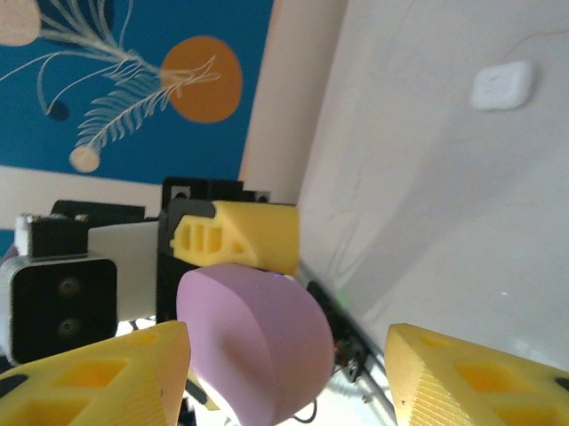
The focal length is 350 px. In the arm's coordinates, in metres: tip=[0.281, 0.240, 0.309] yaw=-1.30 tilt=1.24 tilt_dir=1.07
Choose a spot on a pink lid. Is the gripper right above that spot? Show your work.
Pink lid: pixel (261, 336)
Where the gripper would land: (287, 338)
Error right in the image ≈ 0.004 m
Error up in the image ≈ 0.001 m
Image right, in the arm's axes = (cos(yaw), sin(yaw)) = (cos(-1.30), sin(-1.30)) = (0.267, -0.964)
Image up, in the arm's axes = (-sin(yaw), cos(yaw)) = (0.964, 0.267)
Move = error right × image right + error up × image up = 0.004 × (0.267, -0.964) + 0.001 × (0.964, 0.267) = (0.002, -0.004) m
New position = tip + move = (0.281, 0.240) + (0.002, -0.004) = (0.283, 0.236) m
Distance to move = √(0.002² + (-0.004)²) = 0.004 m
Lined up (within 0.02 m)? 0.004 < 0.02, so yes
